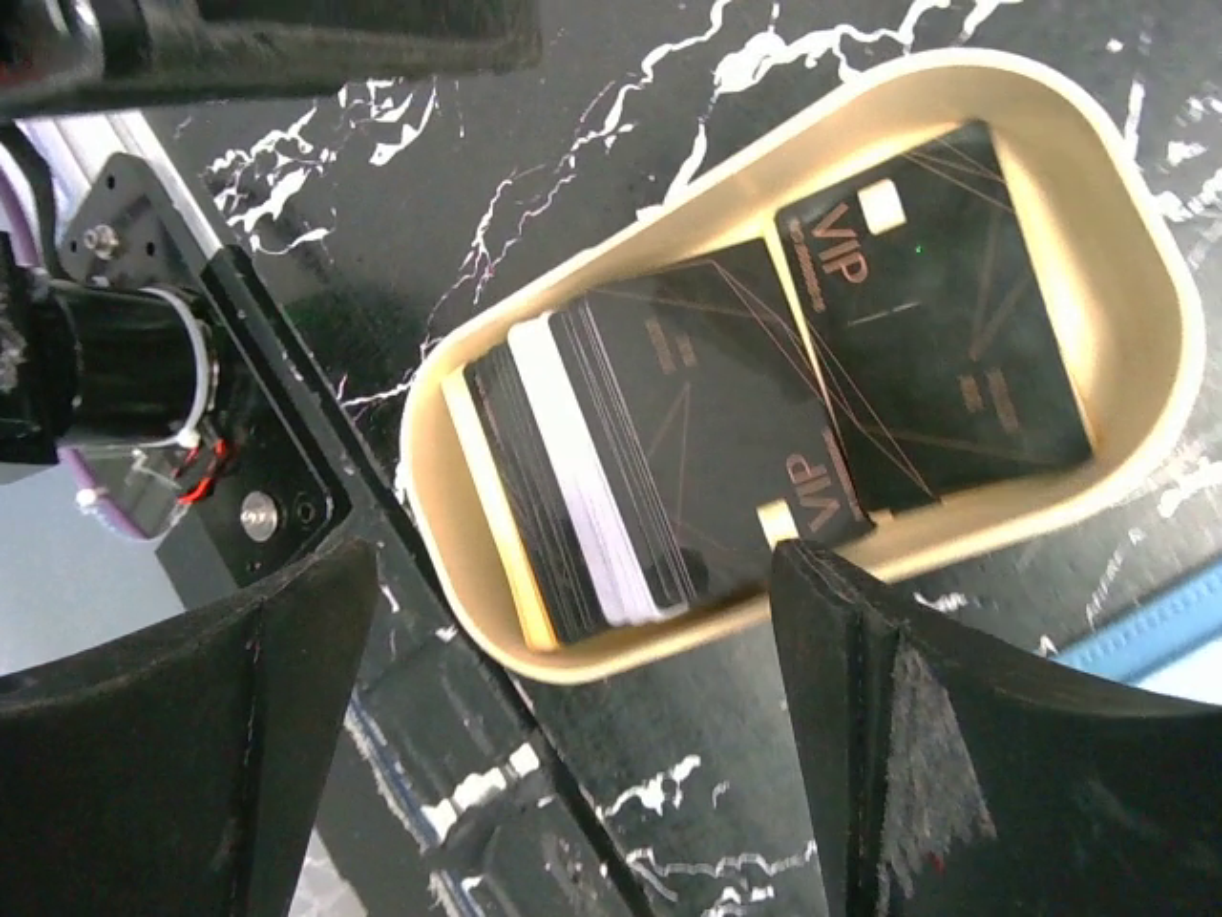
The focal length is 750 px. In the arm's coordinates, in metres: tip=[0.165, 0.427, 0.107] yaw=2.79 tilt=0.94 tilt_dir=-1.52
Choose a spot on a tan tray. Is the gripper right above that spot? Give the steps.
Tan tray: pixel (1117, 287)
Going straight down, the gripper lands at: (669, 523)
Offset right in the picture ≈ 0.098 m
Offset up in the picture ≈ 0.055 m
Picture right, in the arm's axes = (cos(yaw), sin(yaw)) = (cos(2.79), sin(2.79)) = (-0.939, 0.344)
Picture up, in the arm's axes = (-sin(yaw), cos(yaw)) = (-0.344, -0.939)
Move = offset right × picture right + offset up × picture up = 0.098 × (-0.939, 0.344) + 0.055 × (-0.344, -0.939) = (-0.111, -0.018) m
Target = tip + move = (0.165, 0.427) + (-0.111, -0.018) = (0.054, 0.409) m
Distance to move = √((-0.111)² + (-0.018)²) = 0.112 m
Lined up (within 0.02 m)? 0.112 ≥ 0.02, so no
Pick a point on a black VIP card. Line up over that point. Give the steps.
Black VIP card: pixel (909, 262)
Going straight down, the gripper lands at: (669, 523)
Offset right in the picture ≈ 0.055 m
Offset up in the picture ≈ 0.065 m
Picture right, in the arm's axes = (cos(yaw), sin(yaw)) = (cos(2.79), sin(2.79)) = (-0.939, 0.344)
Picture up, in the arm's axes = (-sin(yaw), cos(yaw)) = (-0.344, -0.939)
Move = offset right × picture right + offset up × picture up = 0.055 × (-0.939, 0.344) + 0.065 × (-0.344, -0.939) = (-0.074, -0.042) m
Target = tip + move = (0.165, 0.427) + (-0.074, -0.042) = (0.091, 0.385) m
Distance to move = √((-0.074)² + (-0.042)²) = 0.085 m
Lined up before moving (within 0.02 m)? 0.085 ≥ 0.02, so no
